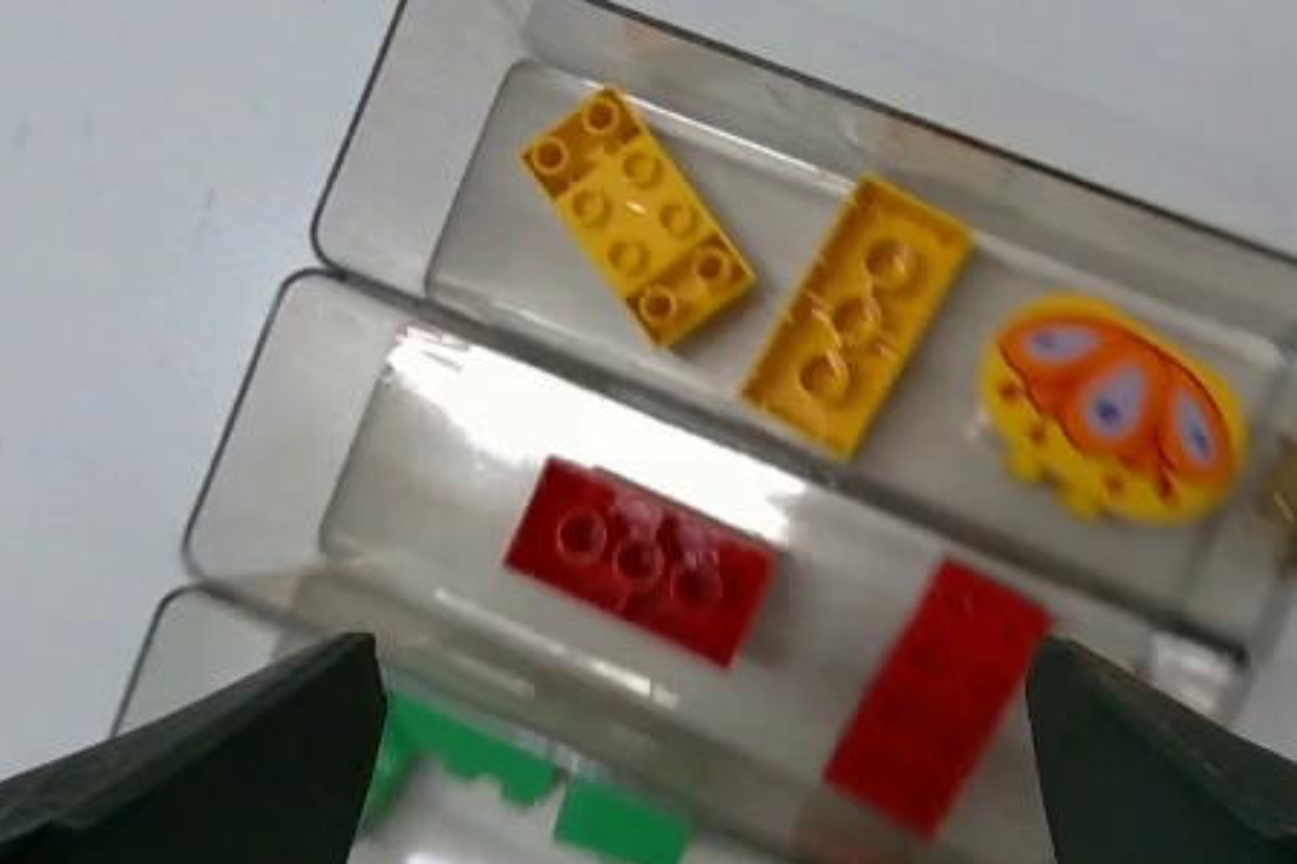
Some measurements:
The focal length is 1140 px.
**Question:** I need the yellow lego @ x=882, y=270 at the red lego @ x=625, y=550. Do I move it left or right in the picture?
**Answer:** left

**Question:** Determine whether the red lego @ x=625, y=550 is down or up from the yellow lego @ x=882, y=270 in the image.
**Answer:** down

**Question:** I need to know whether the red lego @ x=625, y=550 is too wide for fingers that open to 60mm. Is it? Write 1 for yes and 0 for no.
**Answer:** 0

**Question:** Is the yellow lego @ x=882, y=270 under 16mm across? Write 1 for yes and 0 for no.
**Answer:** 0

